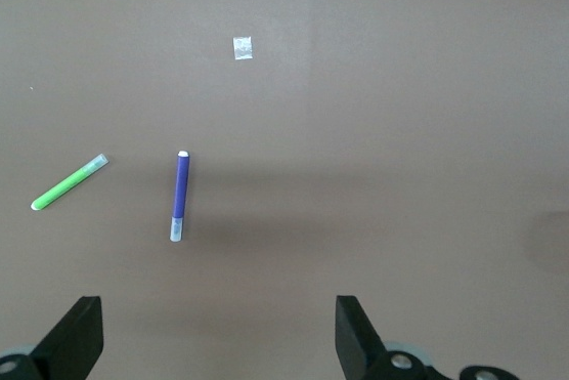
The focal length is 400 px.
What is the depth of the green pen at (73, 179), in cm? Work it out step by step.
Physical size ≈ 13.5 cm
Edge pixels: (33, 208), (106, 157)
Size in the image = √((106 - 33)² + (208 - 157)²) = 89 px
Depth = focal length × physical size / size in the image = 400 × 13.5 / 89 = 60.7 cm
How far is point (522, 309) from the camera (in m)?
0.587
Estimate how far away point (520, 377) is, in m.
0.603
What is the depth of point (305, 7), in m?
0.530
